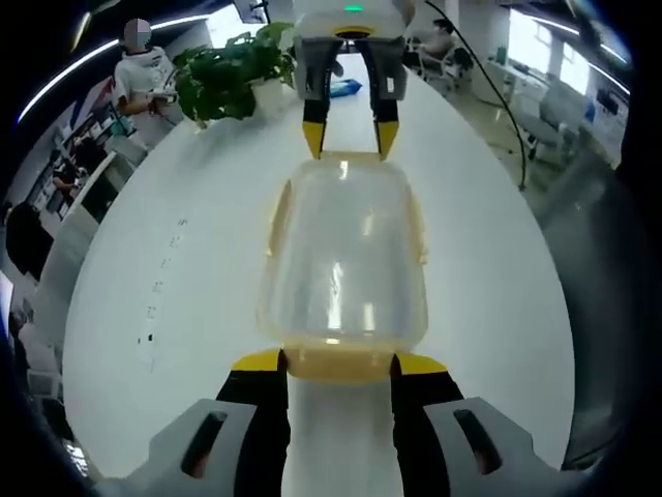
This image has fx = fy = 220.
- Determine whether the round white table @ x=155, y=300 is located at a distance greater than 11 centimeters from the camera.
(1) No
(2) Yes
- 2
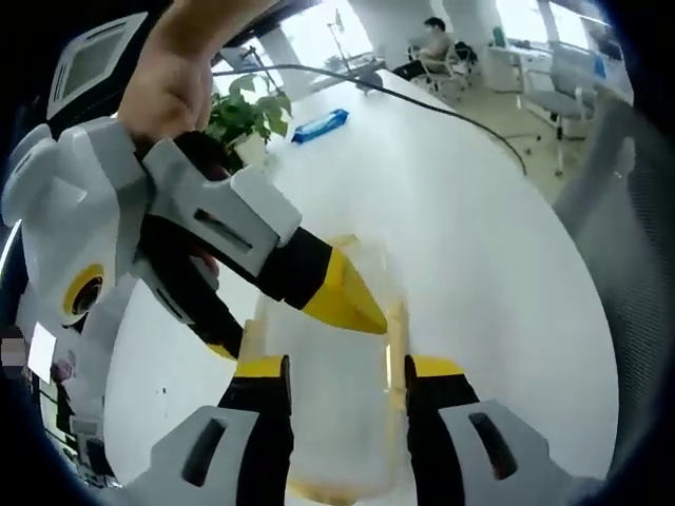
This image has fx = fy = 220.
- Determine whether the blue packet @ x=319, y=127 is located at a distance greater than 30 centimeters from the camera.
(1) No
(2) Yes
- 2
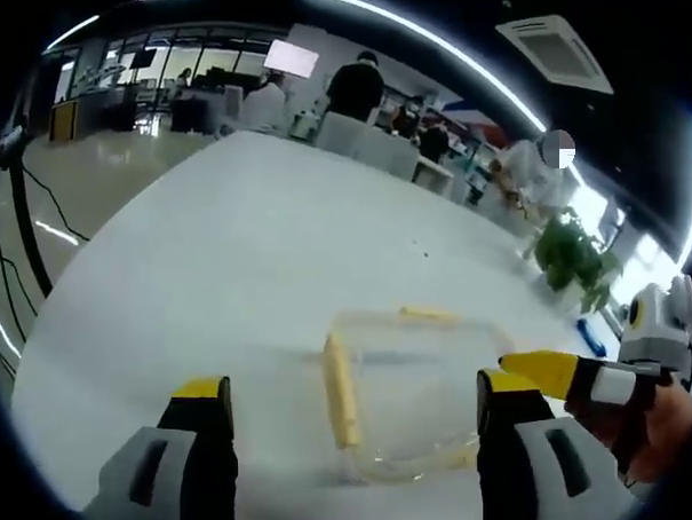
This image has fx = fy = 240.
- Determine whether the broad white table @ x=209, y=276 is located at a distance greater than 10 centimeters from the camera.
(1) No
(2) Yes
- 2
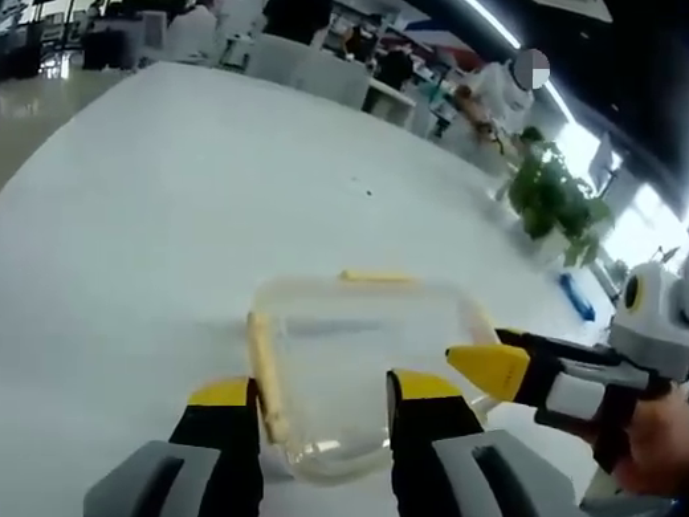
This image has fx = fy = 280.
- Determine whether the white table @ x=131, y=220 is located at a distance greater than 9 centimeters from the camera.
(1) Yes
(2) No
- 1
